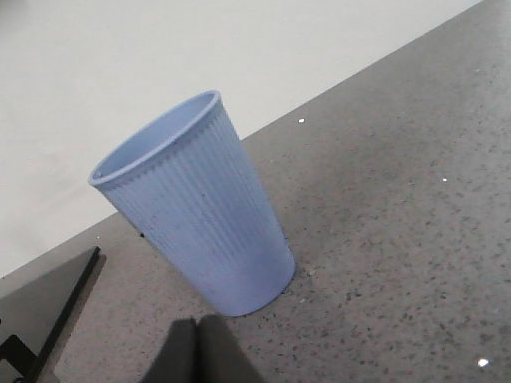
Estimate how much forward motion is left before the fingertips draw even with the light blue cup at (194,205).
It's 11.9 cm.

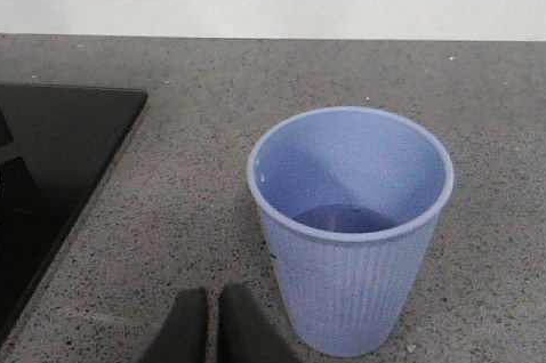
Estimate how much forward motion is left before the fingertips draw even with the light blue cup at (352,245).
It's 8.1 cm.

